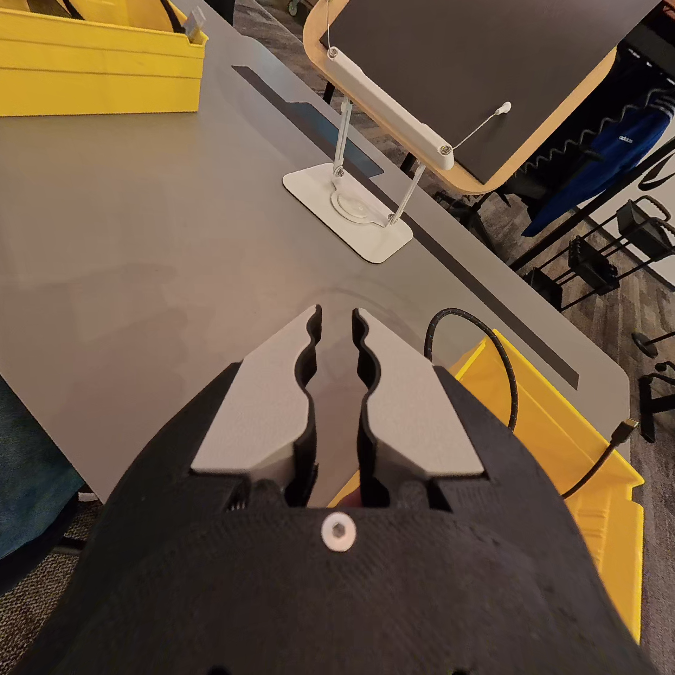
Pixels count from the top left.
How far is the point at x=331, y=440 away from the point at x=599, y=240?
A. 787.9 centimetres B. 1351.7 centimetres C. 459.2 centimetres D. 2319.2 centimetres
C.
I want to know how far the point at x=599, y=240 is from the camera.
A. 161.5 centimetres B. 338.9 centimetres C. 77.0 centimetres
B.
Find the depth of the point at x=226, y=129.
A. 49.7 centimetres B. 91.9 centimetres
A.
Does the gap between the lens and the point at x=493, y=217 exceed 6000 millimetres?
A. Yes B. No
B.
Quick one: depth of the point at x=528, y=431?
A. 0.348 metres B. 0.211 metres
A.
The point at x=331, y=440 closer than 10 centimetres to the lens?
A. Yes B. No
B.
